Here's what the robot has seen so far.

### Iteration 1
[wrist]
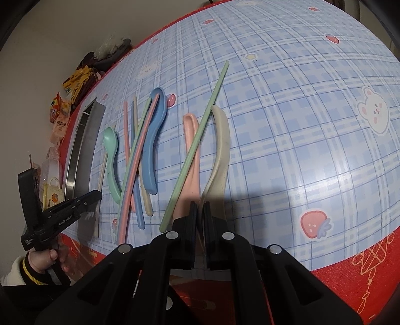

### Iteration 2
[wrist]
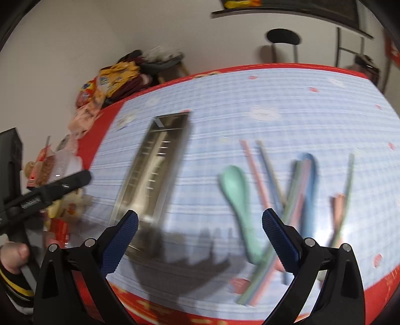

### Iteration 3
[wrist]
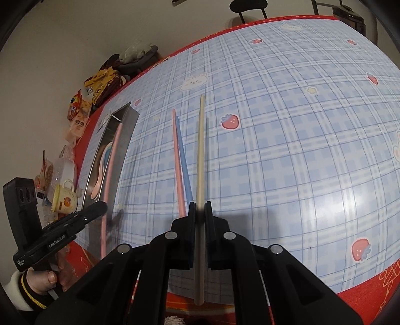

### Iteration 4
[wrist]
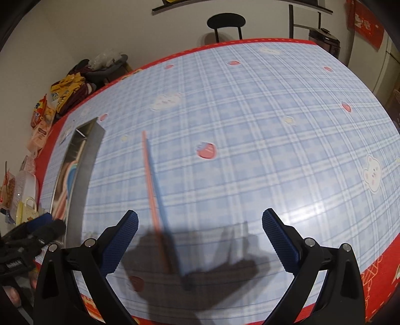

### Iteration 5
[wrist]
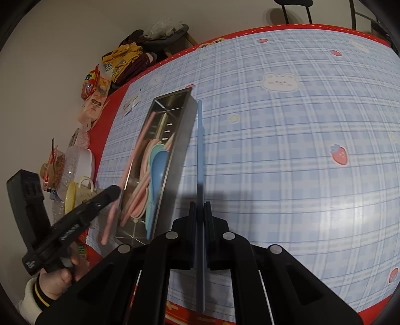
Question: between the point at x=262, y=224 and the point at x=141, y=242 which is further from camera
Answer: The point at x=141, y=242

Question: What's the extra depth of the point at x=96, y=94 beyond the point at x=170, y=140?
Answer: 12.2 inches

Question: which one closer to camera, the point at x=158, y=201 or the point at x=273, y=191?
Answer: The point at x=273, y=191

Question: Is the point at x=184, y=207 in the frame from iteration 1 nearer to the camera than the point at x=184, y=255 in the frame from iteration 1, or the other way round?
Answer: The point at x=184, y=255 in the frame from iteration 1

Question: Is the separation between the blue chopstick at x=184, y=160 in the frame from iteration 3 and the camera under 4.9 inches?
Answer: No

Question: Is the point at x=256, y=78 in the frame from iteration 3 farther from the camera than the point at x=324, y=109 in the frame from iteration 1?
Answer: Yes

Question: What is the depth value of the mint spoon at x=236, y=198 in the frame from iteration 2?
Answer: 8.6 inches

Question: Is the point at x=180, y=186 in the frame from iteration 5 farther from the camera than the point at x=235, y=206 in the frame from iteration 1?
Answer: Yes

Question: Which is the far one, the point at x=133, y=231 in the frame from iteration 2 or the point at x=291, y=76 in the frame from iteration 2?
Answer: The point at x=291, y=76 in the frame from iteration 2

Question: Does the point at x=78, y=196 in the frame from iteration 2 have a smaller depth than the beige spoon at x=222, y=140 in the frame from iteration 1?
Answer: No

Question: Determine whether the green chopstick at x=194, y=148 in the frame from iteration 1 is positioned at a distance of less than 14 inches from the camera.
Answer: Yes

